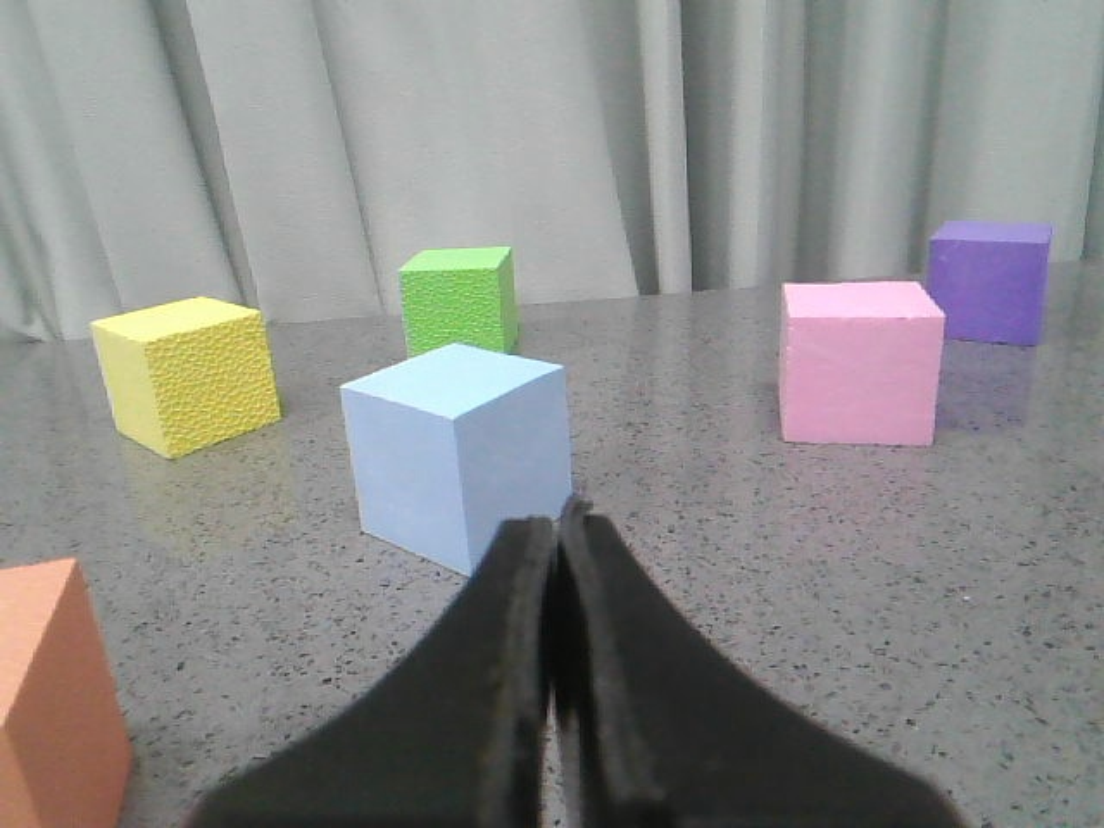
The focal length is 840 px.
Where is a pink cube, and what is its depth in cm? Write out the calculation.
Location: (859, 352)
Edges: (862, 283), (862, 442)
Size in the image = 442 - 283 = 159 px
Physical size ≈ 7.5 cm
Distance from the camera = focal length × physical size / size in the image = 840 × 7.5 / 159 = 39.6 cm
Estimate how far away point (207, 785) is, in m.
0.215
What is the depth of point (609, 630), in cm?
8.6
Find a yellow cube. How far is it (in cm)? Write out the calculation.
Location: (185, 366)
Edges: (108, 395), (269, 357)
Size in the image = √((269 - 108)² + (395 - 357)²) = 165 px
Physical size ≈ 8.4 cm
Distance from the camera = focal length × physical size / size in the image = 840 × 8.4 / 165 = 42.8 cm
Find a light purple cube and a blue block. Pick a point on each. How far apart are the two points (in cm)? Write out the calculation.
Light purple cube: pixel (987, 266), depth ≈ 48.4 cm
Blue block: pixel (457, 432), depth ≈ 27.9 cm
Gap across the image ≈ 28.9 cm
Depth gap = 48.4 - 27.9 = 20.5 cm
Total distance = √(gap across the image² + depth gap²) = √(28.9² + 20.5²) = 35.4 cm
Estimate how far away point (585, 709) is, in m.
0.082
